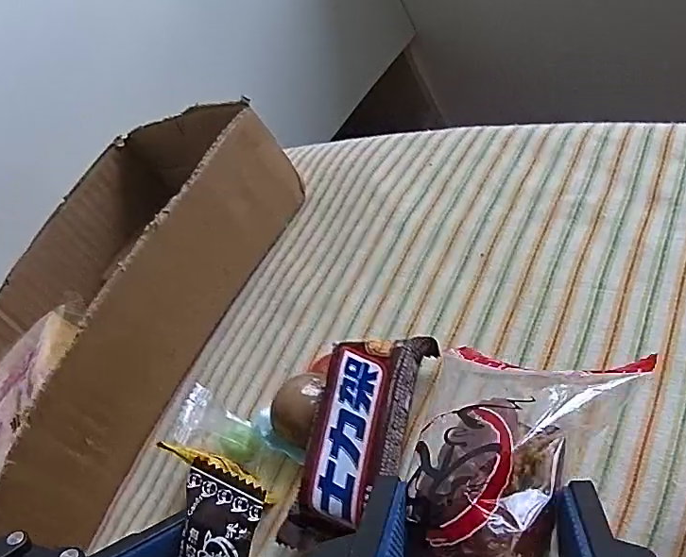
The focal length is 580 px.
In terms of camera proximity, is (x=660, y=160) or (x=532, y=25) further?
(x=532, y=25)

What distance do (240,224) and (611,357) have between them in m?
0.183

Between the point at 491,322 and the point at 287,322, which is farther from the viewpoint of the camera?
the point at 287,322

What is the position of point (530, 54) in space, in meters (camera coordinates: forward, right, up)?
(0.665, 0.220, 0.287)

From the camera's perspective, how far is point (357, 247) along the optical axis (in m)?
0.259

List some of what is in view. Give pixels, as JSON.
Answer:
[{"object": "clear red-edged bag", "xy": [493, 467]}]

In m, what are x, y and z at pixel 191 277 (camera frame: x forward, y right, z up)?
(0.262, -0.070, 0.002)

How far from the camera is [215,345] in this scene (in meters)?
0.272

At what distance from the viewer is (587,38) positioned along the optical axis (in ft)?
1.975

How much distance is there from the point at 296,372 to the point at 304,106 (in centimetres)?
44.2

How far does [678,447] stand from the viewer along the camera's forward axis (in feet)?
0.440

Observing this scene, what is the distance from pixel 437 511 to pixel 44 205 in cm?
41.2

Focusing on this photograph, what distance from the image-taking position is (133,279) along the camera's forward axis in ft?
0.775

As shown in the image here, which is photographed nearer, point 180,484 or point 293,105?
point 180,484

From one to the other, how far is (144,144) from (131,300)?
0.593 ft

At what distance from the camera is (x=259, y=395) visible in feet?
0.765

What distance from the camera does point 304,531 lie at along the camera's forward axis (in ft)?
0.556

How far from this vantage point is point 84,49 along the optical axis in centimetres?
41.8
